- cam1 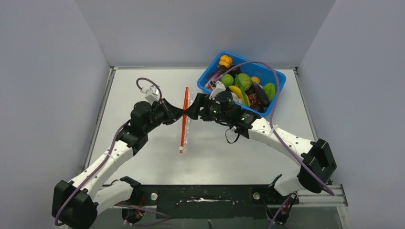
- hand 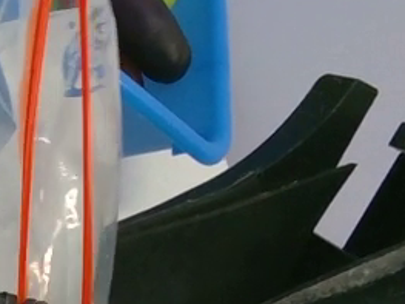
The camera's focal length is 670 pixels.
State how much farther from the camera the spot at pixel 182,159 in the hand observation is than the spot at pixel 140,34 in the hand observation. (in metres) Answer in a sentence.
It's 0.184 m deeper.
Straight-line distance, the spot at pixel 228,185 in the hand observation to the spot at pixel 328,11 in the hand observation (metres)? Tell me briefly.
Somewhere around 0.613 m.
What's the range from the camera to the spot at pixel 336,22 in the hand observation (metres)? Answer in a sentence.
The spot at pixel 336,22 in the hand observation sits about 0.800 m away.
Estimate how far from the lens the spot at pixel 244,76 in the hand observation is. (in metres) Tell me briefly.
About 0.843 m.
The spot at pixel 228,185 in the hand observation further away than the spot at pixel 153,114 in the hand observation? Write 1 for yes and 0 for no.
0
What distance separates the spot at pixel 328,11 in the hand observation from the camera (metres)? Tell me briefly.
About 0.801 m.
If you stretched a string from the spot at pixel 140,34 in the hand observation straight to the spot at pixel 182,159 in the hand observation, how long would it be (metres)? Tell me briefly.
roughly 0.211 m
